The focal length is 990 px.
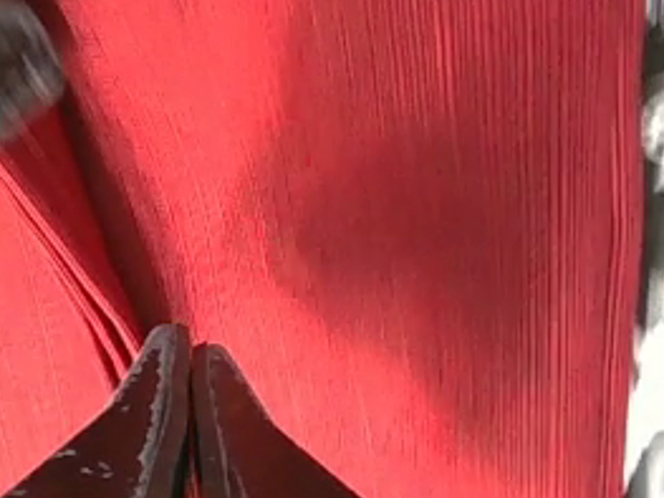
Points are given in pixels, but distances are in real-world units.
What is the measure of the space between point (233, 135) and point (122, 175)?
2.3 centimetres

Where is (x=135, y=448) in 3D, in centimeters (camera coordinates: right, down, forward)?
(-1.9, 2.0, 9.6)

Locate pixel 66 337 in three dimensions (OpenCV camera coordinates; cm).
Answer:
(-4.9, 1.6, 17.9)

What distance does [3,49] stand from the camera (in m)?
0.13

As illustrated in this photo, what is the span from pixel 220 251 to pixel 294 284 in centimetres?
1.3

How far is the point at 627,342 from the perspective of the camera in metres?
0.14

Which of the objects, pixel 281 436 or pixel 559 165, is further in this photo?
pixel 559 165

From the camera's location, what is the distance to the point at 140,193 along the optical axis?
0.16 m

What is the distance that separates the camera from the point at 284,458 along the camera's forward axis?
9.6 cm

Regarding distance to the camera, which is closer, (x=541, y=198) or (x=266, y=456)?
(x=266, y=456)

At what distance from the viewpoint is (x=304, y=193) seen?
14.6 cm

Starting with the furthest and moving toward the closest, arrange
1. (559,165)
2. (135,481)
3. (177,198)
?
1. (177,198)
2. (559,165)
3. (135,481)

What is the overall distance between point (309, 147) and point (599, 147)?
0.04 m

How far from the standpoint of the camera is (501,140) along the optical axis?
0.13 meters

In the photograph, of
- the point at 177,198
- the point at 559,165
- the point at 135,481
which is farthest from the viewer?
the point at 177,198

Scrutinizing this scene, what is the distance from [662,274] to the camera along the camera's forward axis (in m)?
0.14

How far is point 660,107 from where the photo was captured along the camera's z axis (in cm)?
12.8

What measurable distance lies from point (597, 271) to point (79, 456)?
7.6 cm

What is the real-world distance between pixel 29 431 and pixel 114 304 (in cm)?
5.1

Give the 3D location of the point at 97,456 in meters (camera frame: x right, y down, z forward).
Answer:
(-0.023, 0.020, 0.093)

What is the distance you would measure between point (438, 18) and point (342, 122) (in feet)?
0.07

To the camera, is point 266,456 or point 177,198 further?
point 177,198

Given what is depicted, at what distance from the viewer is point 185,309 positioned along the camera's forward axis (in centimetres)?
16.5
